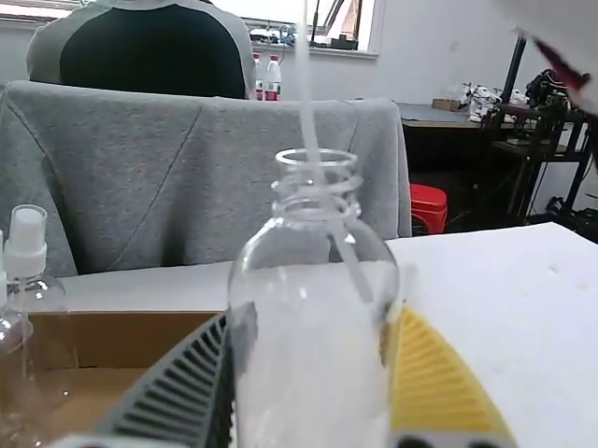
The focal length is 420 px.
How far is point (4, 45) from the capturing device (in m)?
1.661

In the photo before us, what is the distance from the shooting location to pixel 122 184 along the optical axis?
451 mm

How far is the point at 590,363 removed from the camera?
38.3 centimetres

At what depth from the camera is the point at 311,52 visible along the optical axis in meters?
2.100

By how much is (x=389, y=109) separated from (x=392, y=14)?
1.921 meters

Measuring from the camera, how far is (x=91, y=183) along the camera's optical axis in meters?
0.442

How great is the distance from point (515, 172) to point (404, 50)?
34.04 inches

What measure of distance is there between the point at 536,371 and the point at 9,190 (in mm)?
517

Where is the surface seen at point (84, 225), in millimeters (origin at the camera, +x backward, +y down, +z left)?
(-457, 1, 232)

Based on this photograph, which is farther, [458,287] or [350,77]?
[350,77]

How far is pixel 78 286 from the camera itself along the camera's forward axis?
0.440 metres

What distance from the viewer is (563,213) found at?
2.255 m

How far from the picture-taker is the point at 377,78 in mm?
2278

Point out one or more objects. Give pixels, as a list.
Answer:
- dip tube (308, 103)

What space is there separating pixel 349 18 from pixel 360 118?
6.403ft

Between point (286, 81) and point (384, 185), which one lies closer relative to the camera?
point (384, 185)

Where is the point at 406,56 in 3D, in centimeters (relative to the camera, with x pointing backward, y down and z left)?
(-230.0, -91.3, -58.3)

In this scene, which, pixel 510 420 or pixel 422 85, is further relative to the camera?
pixel 422 85
